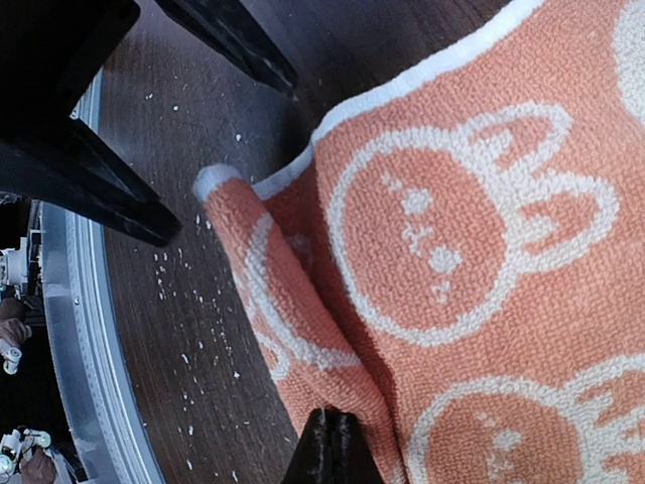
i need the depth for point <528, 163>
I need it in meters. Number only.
0.061
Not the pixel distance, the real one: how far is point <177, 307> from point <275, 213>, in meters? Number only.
0.102
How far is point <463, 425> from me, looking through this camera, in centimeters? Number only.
6.9
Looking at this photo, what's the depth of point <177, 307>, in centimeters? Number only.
16.9
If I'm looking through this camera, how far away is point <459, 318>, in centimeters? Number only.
7.1
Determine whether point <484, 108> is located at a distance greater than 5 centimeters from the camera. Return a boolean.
true
